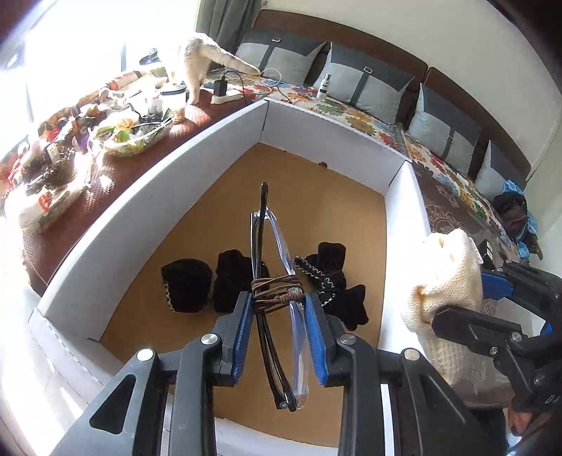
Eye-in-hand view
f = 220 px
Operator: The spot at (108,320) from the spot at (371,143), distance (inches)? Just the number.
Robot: 19.3
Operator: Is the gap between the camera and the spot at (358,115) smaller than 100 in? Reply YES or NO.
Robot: YES.
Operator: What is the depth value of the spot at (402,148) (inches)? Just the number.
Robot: 33.7
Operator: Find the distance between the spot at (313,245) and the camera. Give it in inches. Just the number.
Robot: 11.5
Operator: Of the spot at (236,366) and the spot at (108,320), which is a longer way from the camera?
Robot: spot at (108,320)
